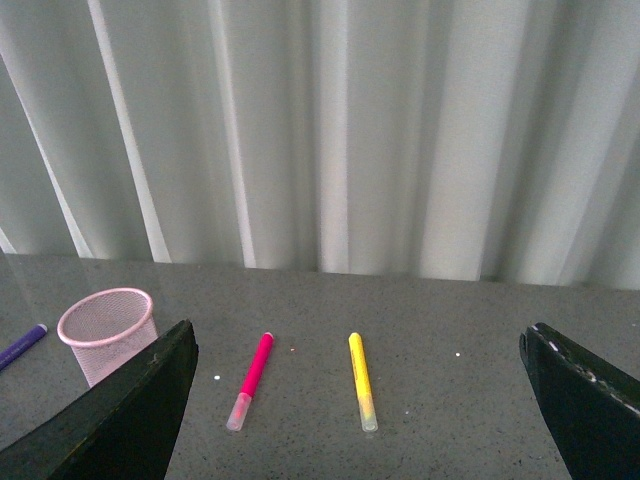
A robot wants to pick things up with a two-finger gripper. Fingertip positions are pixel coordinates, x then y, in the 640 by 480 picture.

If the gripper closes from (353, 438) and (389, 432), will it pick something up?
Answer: No

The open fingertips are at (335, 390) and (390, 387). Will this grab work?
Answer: Yes

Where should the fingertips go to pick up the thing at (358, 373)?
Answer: [[343, 376], [375, 374]]

